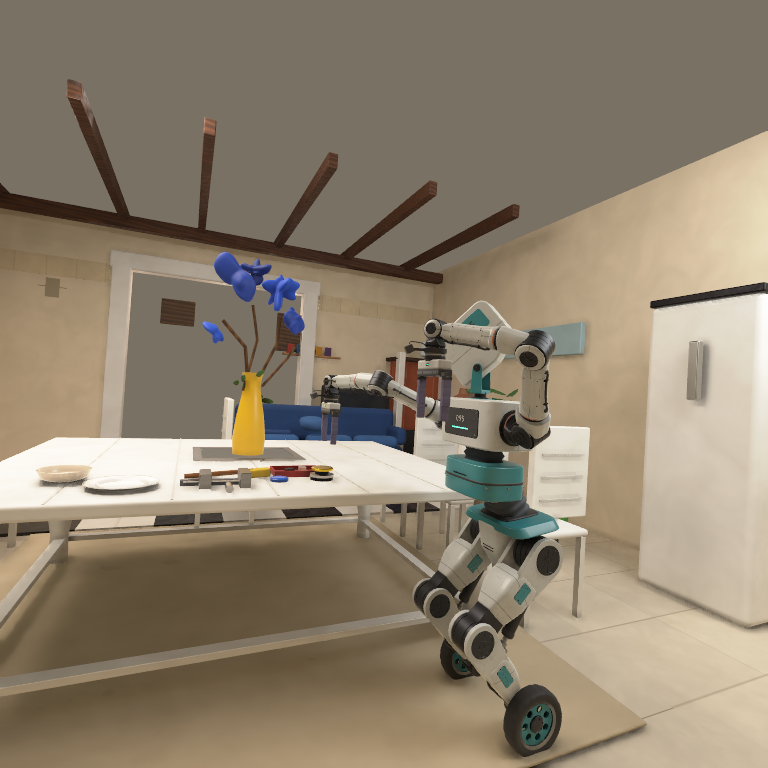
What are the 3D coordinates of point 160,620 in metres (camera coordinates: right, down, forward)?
(-1.033, 1.093, 2.059)

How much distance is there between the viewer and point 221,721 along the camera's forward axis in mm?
1470

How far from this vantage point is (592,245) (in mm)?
4158

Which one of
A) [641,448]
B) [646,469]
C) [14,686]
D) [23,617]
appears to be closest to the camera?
[14,686]

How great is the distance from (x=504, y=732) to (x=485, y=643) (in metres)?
0.319

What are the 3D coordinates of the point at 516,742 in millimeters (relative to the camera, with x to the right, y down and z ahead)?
(412, 1114, 1384)

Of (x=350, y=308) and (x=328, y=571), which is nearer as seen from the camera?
(x=328, y=571)

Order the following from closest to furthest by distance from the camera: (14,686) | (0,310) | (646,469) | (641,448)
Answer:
(14,686) → (646,469) → (641,448) → (0,310)

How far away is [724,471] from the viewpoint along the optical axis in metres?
2.495

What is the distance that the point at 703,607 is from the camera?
100.79 inches

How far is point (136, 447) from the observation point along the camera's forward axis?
2515 millimetres

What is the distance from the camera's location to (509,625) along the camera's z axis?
147.8 centimetres

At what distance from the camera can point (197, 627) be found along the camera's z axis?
2019 millimetres

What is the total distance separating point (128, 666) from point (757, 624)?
119.27 inches

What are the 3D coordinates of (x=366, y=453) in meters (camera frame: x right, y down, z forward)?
(-0.111, 0.442, 2.835)

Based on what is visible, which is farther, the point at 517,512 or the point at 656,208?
the point at 656,208

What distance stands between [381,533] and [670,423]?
1995 millimetres

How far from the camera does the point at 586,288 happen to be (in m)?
4.191

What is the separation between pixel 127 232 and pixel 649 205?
213.65 inches

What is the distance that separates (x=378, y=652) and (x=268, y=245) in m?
4.839

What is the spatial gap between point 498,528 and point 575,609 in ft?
4.150

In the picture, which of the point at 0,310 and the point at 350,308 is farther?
the point at 350,308

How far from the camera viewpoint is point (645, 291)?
11.941 ft
